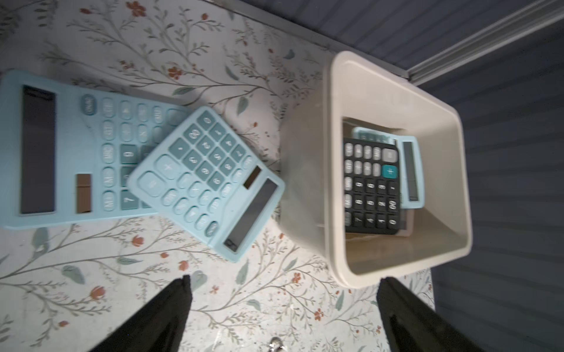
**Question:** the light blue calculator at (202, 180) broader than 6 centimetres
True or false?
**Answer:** true

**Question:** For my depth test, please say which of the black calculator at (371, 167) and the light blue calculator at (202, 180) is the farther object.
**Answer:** black calculator

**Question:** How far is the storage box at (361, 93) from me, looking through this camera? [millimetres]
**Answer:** 253

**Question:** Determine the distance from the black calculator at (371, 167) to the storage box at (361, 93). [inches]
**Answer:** 3.6

